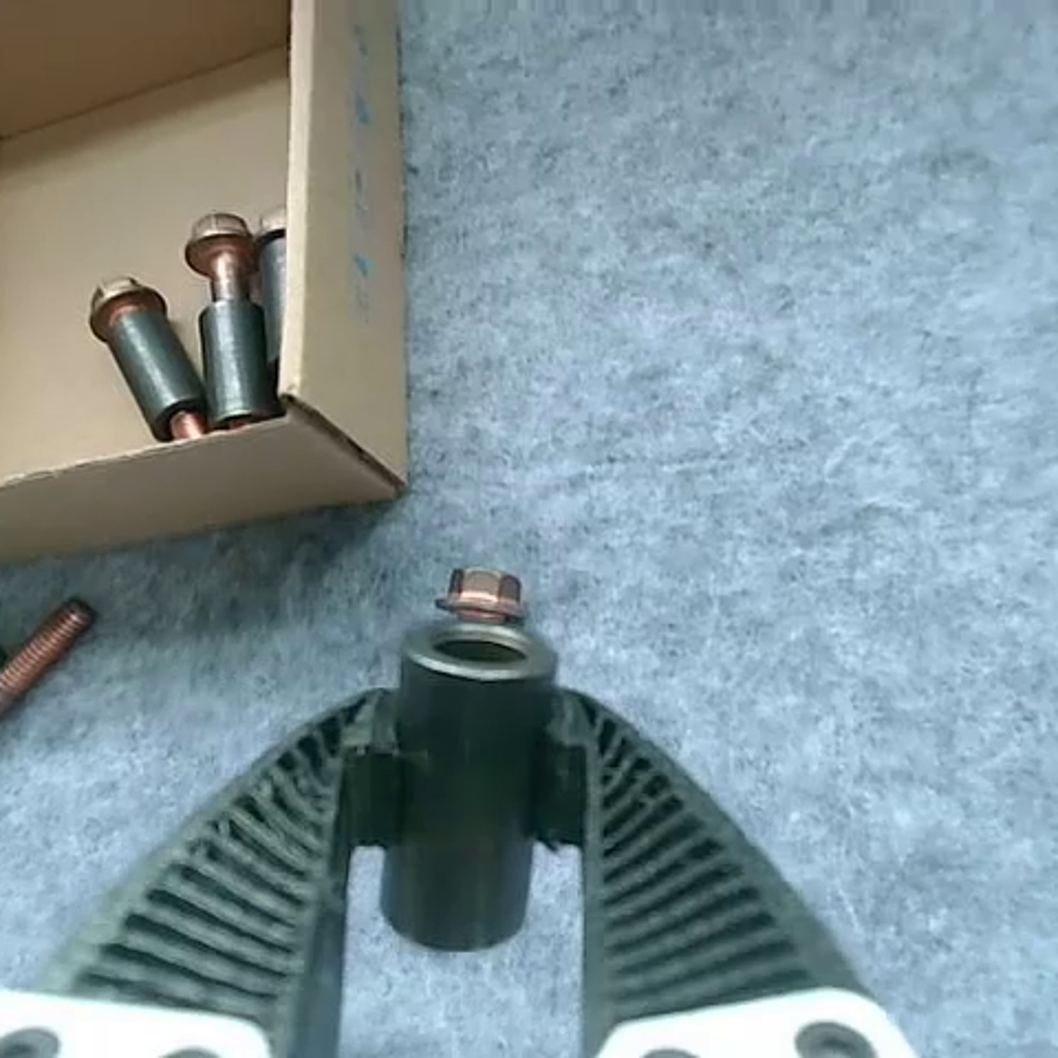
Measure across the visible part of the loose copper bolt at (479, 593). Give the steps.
True size ≈ 1.6 cm
Edge pixels: (448, 589), (520, 599)
Apparent size = √((520 - 448)² + (599 - 589)²) = 73 px
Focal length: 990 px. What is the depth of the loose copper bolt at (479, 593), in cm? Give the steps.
Depth = focal length × true size / apparent size = 990 × 1.6 / 73 = 21.7 cm
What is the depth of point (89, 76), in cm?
30.4
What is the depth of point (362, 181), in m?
0.240
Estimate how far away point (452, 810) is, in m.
0.108
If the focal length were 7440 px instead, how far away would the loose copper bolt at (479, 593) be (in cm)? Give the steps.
Depth = focal length × true size / apparent size = 7440 × 1.6 / 73 = 163.1 cm
